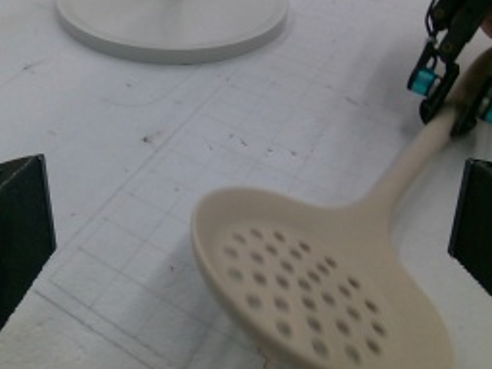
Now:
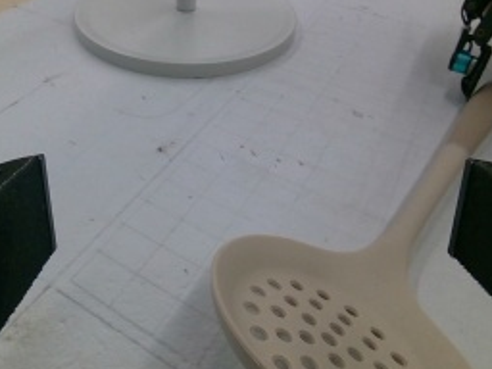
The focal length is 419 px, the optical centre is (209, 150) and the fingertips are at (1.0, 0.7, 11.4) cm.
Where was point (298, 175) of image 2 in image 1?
[291, 166]
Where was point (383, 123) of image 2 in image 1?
[378, 111]
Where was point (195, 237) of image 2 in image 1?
[181, 232]
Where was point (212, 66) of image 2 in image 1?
[200, 52]
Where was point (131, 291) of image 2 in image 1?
[114, 290]
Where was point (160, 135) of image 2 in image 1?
[145, 124]
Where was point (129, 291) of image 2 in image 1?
[112, 290]
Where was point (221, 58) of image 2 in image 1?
[210, 44]
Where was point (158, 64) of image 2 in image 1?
[144, 50]
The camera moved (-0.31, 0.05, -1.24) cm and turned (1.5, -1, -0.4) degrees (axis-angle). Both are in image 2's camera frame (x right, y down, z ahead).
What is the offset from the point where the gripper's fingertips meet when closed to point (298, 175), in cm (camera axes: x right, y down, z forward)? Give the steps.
In image 1: (291, 166)
Lens distortion: small
Without the rotation = (291, 166) rotated by (-1.5, 1, 0.4) degrees = (299, 178)
Shift in y = 178 - 175 = 3 px, too small to triangulate
Estimated depth ~ 25.4 cm
Right of the camera = (x - centre x) * depth / focal length = (298 - 209) * 25.4 / 419 = 5.4 cm
Down from the camera = (y - centre y) * depth / focal length = (175 - 150) * 25.4 / 419 = 1.5 cm
Offset = (right, down, depth) - fingertips = (5.4, 1.5, 25.4) - (1.0, 0.7, 11.4) = (4.4, 0.8, 14.0) cm
Between the fingers? no
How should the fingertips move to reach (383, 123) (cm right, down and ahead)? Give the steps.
In image 1: (378, 111)
Lens distortion: small
Without the rotation = (378, 111) rotated by (-1.5, 1, 0.4) degrees = (386, 123)
Shift in x = 386 - 383 = 3 px, too small to triangulate
Estimated depth ~ 29.6 cm
Right of the camera = (x - centre x) * depth / focal length = (383 - 209) * 29.6 / 419 = 12.3 cm
Down from the camera = (y - centre y) * depth / focal length = (123 - 150) * 29.6 / 419 = -1.9 cm
Offset = (right, down, depth) - fingertips = (12.3, -1.9, 29.6) - (1.0, 0.7, 11.4) = (11.3, -2.6, 18.2) cm
Between the fingers? no
